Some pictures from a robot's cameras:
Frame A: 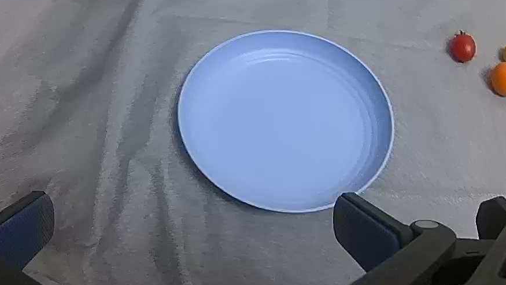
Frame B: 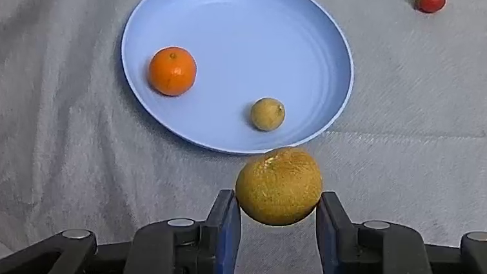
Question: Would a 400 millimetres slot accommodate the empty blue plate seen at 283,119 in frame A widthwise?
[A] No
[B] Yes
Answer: B

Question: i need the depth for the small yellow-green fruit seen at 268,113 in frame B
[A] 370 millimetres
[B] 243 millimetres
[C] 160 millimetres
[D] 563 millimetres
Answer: A

